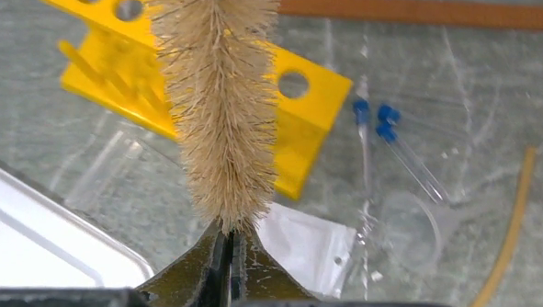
1. Which has more distance from the camera: point (140, 159) or point (334, 90)?
(1) point (334, 90)
(2) point (140, 159)
2
2. Need the closer of point (200, 78) and point (334, 167) to the camera.
(1) point (334, 167)
(2) point (200, 78)
2
3. Can you tell if point (474, 108) is more than 60cm away from the camera?
(1) Yes
(2) No
2
4. I'd like the distance from the camera to point (314, 90).
(1) 26.6cm
(2) 95.3cm
(3) 14.0cm
(4) 50.3cm
1
5. So is point (533, 244) further from the camera than 20cm, would you say?
(1) No
(2) Yes
2
6. how far is point (334, 167) from point (200, 78) in real life
(1) 26.6cm
(2) 41.7cm
(3) 65.4cm
1
